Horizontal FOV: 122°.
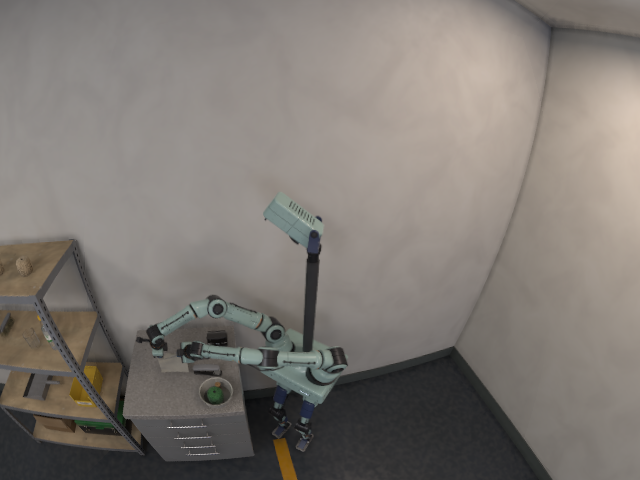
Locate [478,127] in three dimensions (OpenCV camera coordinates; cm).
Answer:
(92.7, -65.8, 150.2)

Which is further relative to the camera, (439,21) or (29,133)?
(439,21)

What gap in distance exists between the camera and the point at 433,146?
1.484 metres

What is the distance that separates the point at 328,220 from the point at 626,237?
5.786ft

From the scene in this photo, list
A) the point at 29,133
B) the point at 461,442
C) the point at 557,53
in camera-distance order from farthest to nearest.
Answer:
the point at 461,442
the point at 557,53
the point at 29,133

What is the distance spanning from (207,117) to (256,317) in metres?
0.914

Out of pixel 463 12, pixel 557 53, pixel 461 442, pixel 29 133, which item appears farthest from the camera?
pixel 461 442

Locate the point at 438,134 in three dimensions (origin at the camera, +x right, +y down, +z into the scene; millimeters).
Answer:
(636, -566, 1456)

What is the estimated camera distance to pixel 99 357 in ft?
5.002

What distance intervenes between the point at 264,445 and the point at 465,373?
6.261 ft

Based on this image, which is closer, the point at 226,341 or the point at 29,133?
the point at 29,133

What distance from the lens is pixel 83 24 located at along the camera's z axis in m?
0.723

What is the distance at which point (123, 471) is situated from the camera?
1.310 m

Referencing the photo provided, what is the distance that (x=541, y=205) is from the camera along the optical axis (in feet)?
5.522

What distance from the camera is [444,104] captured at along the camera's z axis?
4.516ft

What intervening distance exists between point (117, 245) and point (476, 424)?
2.856m

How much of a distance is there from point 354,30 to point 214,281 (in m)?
1.403

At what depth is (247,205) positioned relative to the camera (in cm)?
136.1

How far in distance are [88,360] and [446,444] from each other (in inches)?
106.21

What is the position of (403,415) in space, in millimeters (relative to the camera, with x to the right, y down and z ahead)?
(672, 1413, 2067)

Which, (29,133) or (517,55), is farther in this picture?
(517,55)

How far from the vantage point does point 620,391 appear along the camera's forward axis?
983mm

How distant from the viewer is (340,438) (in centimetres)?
187.2
